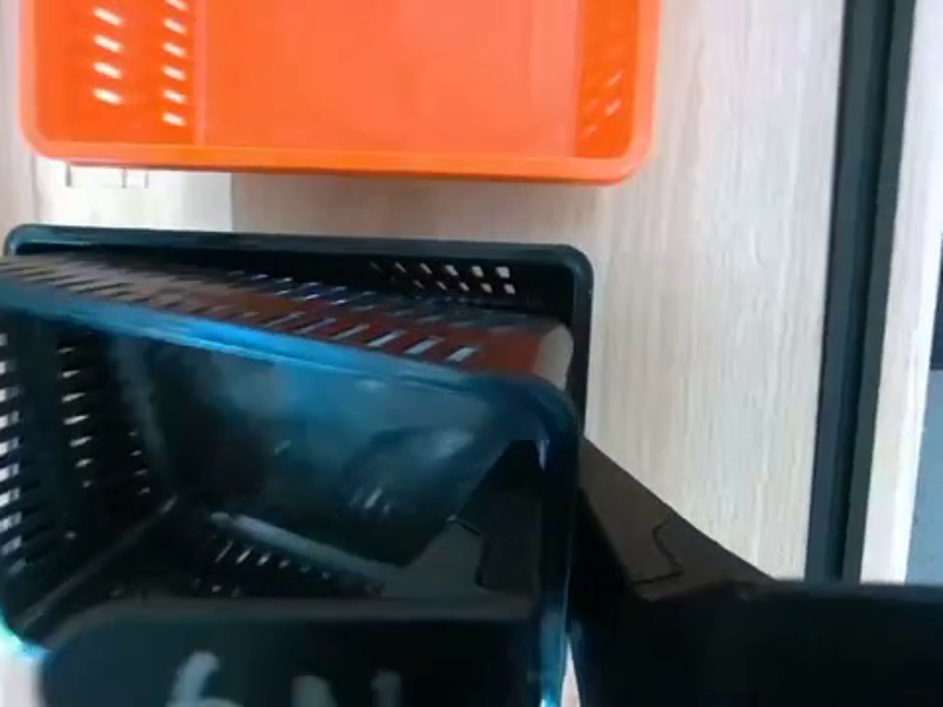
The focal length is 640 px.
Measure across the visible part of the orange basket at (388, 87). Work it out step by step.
Actual span ≈ 15.4 cm
Edges: (22, 91), (653, 91)
Apparent span = 653 − 22 = 631 px
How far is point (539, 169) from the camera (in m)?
0.14
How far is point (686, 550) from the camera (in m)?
0.07
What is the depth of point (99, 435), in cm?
17.6
